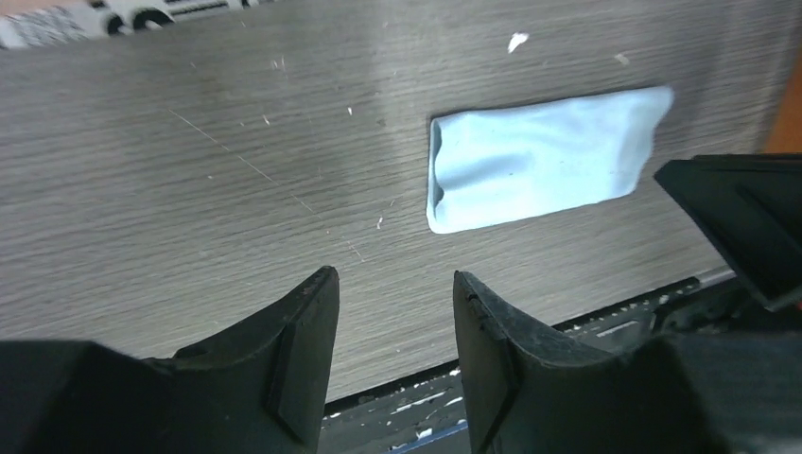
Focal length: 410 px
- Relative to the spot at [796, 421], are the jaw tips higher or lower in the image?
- Higher.
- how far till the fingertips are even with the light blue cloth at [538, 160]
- 8.4 centimetres.
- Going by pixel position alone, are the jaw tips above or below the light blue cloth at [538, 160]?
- Below.
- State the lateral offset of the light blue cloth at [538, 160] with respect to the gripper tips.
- Right: 7.5 centimetres.
